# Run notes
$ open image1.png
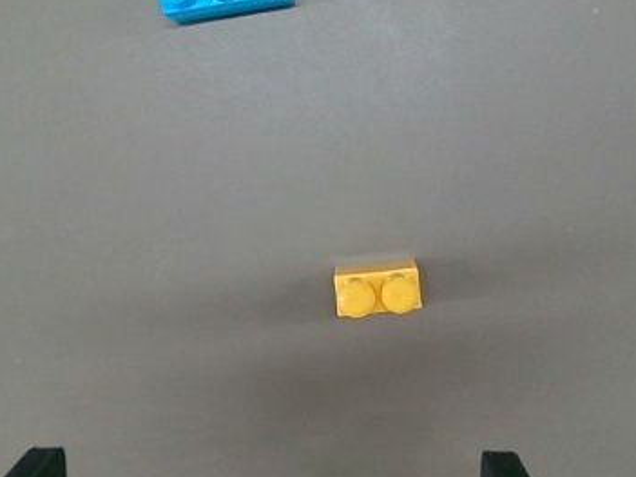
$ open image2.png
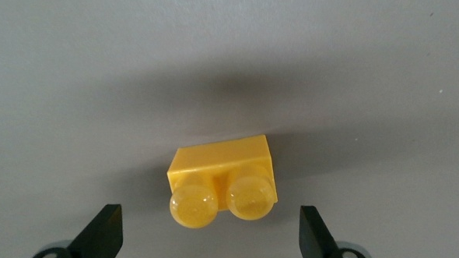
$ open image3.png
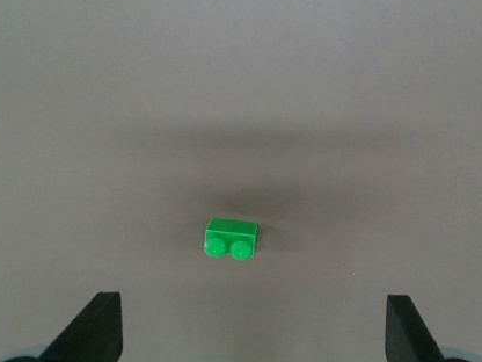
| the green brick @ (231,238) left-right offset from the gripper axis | Left: 56 millimetres. |
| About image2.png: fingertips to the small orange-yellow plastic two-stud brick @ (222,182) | 20 millimetres. |
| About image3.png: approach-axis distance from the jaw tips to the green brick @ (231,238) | 389 millimetres. |
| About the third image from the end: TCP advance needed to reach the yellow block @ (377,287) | 350 millimetres. |
